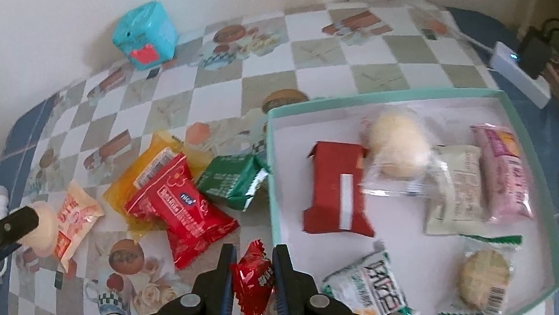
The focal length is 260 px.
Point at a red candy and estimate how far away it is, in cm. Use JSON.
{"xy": [171, 197], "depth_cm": 20.6}
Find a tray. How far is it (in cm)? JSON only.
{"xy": [424, 261], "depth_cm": 17.4}
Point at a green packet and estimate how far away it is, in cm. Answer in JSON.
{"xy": [231, 180], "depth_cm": 19.2}
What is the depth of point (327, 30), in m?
0.30
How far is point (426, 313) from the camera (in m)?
0.16
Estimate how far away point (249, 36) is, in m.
0.34
